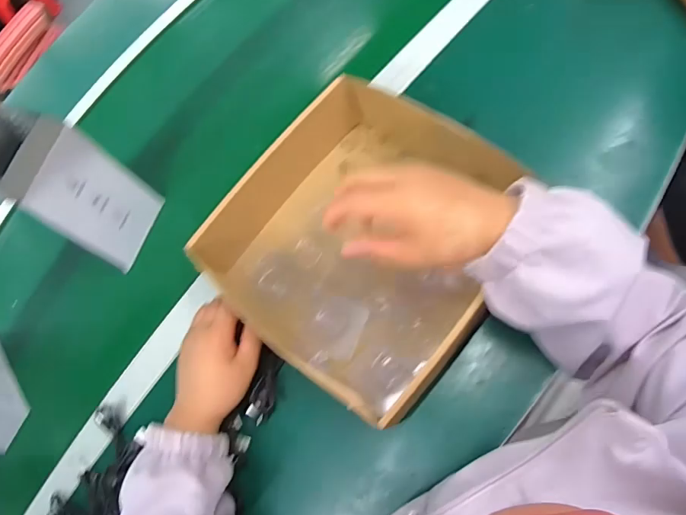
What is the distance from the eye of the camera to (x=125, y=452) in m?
0.442

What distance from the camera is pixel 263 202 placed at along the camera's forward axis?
17.77 inches

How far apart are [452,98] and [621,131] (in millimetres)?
189

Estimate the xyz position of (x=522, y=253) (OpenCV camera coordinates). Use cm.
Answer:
(11.5, -0.1, 28.7)

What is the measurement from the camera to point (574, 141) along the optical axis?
0.423m

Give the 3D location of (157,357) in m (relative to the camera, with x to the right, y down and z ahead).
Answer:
(-0.202, 0.112, 0.474)

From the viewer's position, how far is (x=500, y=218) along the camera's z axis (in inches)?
11.68

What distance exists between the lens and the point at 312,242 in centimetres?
46.3

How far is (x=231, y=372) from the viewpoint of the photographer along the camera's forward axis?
39.1 centimetres

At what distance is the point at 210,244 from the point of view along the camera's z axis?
16.57 inches

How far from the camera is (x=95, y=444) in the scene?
46.3cm

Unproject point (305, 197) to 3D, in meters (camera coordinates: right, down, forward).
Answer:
(-0.038, -0.060, 0.471)

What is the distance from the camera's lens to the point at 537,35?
47.6 cm
